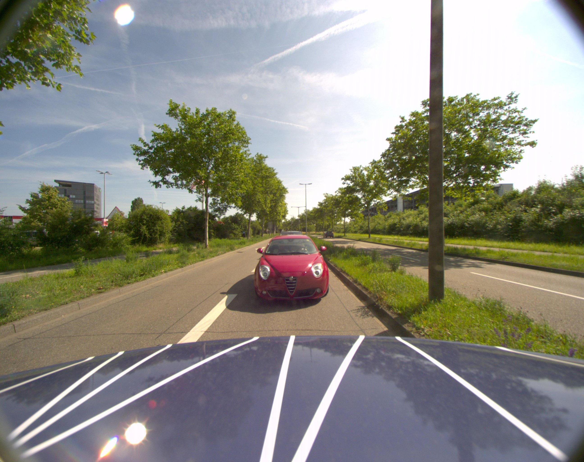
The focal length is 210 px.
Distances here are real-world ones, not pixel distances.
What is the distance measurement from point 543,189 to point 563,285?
26.5m

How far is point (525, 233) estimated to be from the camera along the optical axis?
64.9 ft

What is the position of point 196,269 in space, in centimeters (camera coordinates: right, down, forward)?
(-449, 168, 953)

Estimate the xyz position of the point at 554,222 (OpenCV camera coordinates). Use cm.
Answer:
(2211, -95, 1738)

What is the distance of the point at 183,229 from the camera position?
83.1 feet

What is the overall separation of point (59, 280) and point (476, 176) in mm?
20069

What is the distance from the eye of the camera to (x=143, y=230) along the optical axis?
17.9 meters

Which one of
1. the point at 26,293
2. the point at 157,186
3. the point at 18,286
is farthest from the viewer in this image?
the point at 157,186

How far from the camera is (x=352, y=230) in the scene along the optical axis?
7779 cm

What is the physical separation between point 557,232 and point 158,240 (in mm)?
35262

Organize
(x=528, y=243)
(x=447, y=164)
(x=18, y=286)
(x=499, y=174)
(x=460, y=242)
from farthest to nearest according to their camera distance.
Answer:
(x=460, y=242) > (x=528, y=243) > (x=499, y=174) > (x=18, y=286) > (x=447, y=164)

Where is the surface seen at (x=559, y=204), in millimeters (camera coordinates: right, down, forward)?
(24236, -2632, 18684)

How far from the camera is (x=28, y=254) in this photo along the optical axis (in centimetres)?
1085

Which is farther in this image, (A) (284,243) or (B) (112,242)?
(B) (112,242)

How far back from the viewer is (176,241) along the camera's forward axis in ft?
79.4

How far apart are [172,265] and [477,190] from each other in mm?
18555

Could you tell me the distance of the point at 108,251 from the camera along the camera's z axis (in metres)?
14.9

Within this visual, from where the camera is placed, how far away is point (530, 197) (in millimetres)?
23587

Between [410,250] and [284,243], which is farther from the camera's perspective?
[410,250]

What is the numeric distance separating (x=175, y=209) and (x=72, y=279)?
23.0 metres

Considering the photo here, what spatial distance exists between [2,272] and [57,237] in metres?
3.95

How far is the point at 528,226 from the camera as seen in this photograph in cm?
1888
